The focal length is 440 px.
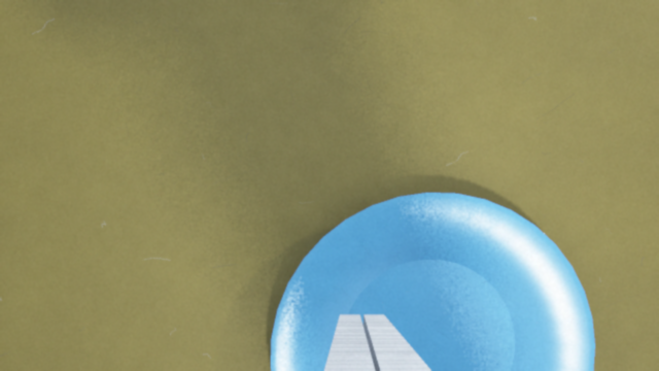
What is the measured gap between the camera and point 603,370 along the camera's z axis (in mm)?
240

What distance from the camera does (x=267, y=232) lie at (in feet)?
0.754

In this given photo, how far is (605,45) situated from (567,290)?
129 millimetres

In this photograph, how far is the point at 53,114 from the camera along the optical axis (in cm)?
22.3

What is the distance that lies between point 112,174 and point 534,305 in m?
0.229

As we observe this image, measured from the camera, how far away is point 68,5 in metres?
0.221

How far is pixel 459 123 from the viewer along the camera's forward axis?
0.754 feet

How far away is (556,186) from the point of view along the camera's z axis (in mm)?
233

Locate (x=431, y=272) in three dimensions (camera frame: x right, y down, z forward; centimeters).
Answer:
(5.4, 4.6, 23.0)

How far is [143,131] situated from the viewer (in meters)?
0.225

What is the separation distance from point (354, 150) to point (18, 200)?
176 mm

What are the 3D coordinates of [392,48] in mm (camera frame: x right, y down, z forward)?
(33, -71, 227)

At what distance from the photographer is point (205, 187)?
228mm

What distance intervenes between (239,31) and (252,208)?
9.1 centimetres

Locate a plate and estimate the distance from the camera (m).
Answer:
[441, 289], 0.230 m
